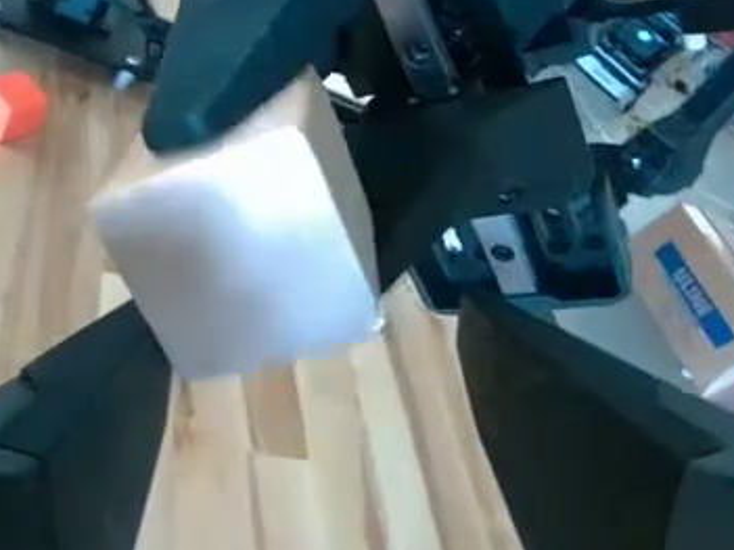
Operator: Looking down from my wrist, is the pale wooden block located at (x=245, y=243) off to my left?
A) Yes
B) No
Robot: A) Yes
